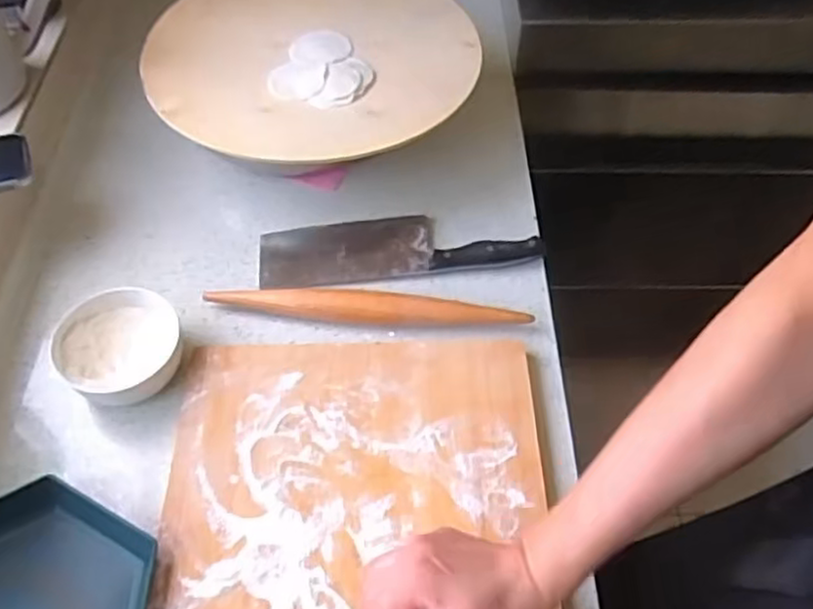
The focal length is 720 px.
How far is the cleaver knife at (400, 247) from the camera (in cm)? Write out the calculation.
Opposite edges: (258, 266), (537, 236)
Physical size across the view ≈ 29.5 cm
Size in pixels = √((537 − 258)² + (266 − 236)²) = 281 px
Depth = focal length × physical size / size in pixels = 720 × 29.5 / 281 = 75.6 cm
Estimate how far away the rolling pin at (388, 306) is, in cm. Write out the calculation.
Opposite edges: (203, 295), (533, 321)
Physical size across the view ≈ 32.1 cm
Size in pixels = √((533 − 203)² + (321 − 295)²) = 331 px
Depth = focal length × physical size / size in pixels = 720 × 32.1 / 331 = 69.8 cm
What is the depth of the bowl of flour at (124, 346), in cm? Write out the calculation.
Opposite edges: (50, 346), (183, 346)
Physical size across the view ≈ 12.1 cm
Size in pixels = 183 − 50 = 133 px
Depth = focal length × physical size / size in pixels = 720 × 12.1 / 133 = 65.5 cm
